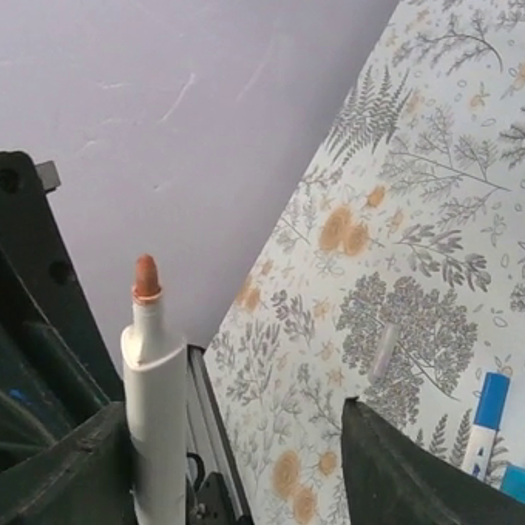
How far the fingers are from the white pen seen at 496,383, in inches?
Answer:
8.9
